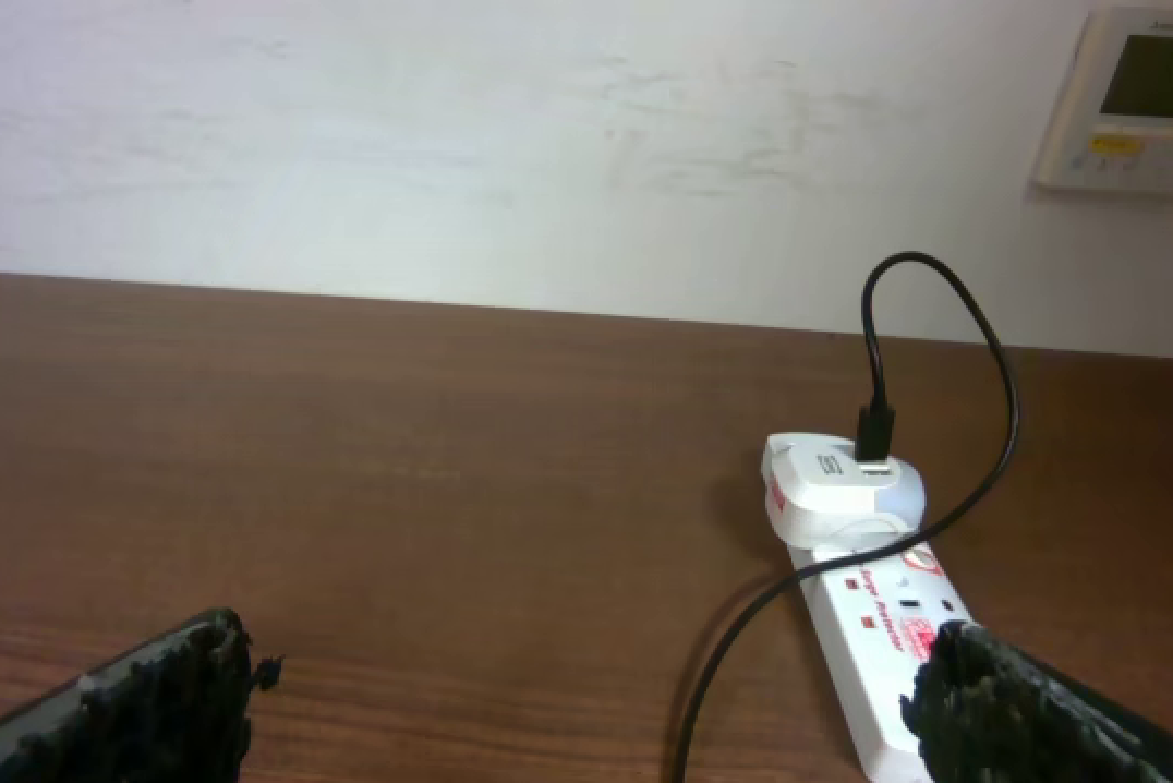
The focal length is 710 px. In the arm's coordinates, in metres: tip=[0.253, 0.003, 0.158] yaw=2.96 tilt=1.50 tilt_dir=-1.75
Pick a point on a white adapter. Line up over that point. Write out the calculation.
White adapter: at (844, 504)
Spot straight below the gripper: below the picture
Error right in the picture: about 0.121 m
Error up in the picture: about 0.197 m
Picture right, in the arm's axes = (cos(yaw), sin(yaw)) = (cos(2.96), sin(2.96)) = (-0.984, 0.181)
Picture up, in the arm's axes = (-sin(yaw), cos(yaw)) = (-0.181, -0.984)
Move = error right * picture right + error up * picture up = 0.121 * (-0.984, 0.181) + 0.197 * (-0.181, -0.984) = (-0.155, -0.172) m
Goal = tip + move = (0.253, 0.003) + (-0.155, -0.172) = (0.098, -0.169) m
Length of the move = sqrt((-0.155)^2 + (-0.172)^2) = 0.232 m
Lined up to begin with (within 0.02 m)? 0.232 >= 0.02, so no
